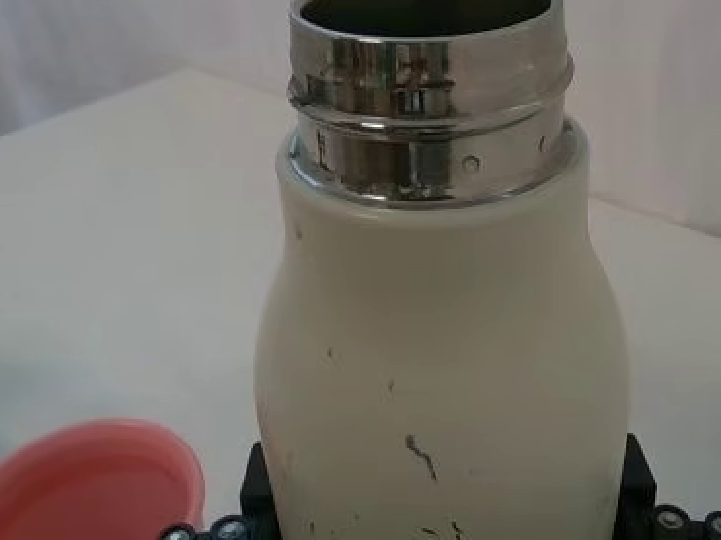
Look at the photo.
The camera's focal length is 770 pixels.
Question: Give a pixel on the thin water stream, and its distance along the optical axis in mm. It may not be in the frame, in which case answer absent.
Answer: absent

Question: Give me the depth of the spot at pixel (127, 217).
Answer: 520 mm.

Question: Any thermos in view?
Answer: Yes.

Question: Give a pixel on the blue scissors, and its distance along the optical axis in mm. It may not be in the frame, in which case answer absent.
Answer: absent

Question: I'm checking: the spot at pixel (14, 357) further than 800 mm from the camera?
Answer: No.

